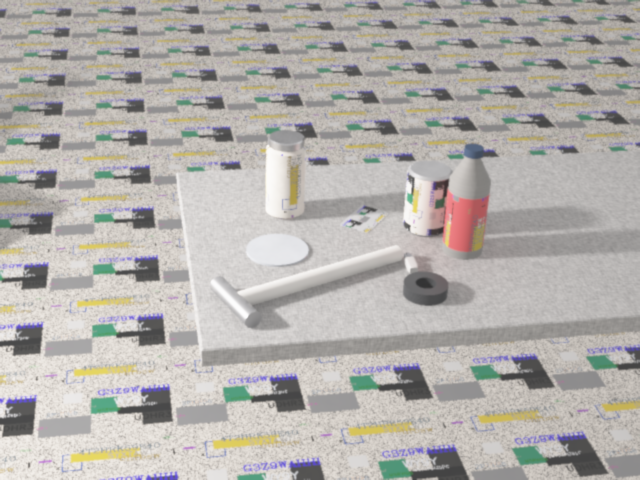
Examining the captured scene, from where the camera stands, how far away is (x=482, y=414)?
8.404 ft

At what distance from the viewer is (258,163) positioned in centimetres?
379.6

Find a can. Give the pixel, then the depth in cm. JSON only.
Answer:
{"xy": [426, 198], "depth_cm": 166.9}

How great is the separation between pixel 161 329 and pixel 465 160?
57.59 inches

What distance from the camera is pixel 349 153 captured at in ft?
12.796

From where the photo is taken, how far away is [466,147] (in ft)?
5.195

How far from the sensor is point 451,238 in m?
1.638

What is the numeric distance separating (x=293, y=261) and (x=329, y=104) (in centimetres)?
277.9

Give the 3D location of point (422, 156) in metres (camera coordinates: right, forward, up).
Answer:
(0.390, 3.899, 0.318)

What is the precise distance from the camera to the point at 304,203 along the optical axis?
1.799m

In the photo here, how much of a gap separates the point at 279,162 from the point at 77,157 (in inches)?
89.25

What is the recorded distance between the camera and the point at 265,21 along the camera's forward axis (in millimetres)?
5292

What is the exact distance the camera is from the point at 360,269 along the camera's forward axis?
1.585 metres

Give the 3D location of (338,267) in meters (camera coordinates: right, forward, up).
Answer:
(0.028, 1.566, -0.042)

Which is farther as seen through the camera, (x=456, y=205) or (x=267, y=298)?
(x=456, y=205)

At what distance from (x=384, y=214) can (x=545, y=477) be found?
937mm

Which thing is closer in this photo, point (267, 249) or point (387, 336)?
point (387, 336)
